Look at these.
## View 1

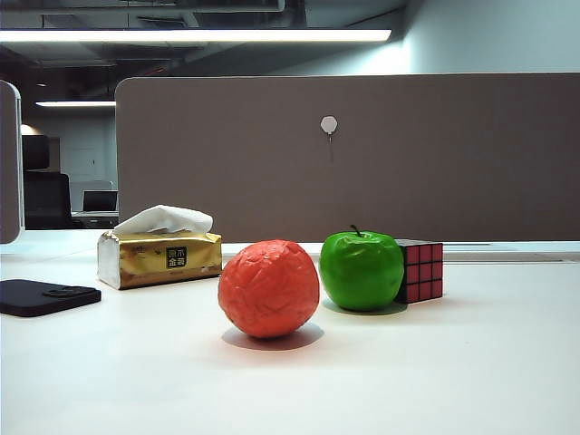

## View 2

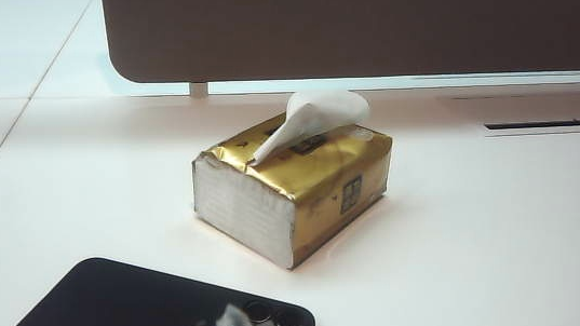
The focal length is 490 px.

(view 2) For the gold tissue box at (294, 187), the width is 5.4 inches.
